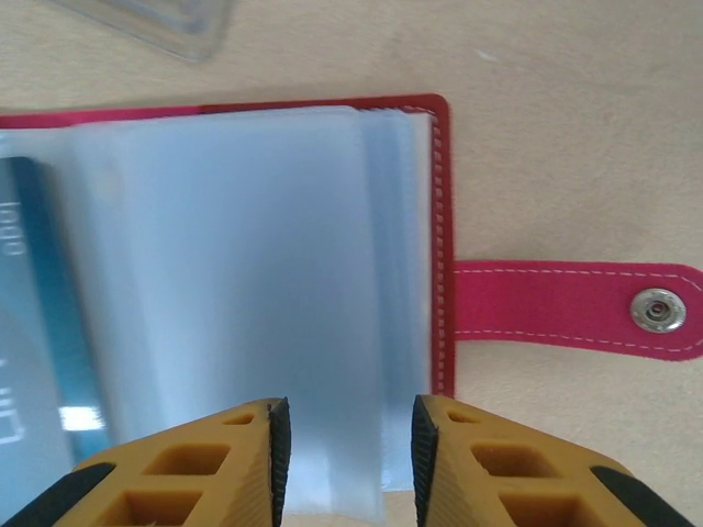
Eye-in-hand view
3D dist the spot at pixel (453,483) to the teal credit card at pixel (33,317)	3.8 in
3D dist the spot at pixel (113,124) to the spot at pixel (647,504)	4.7 in
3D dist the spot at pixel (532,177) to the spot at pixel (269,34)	2.9 in
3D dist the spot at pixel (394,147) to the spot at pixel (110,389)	3.6 in
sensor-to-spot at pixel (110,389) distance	4.3 in
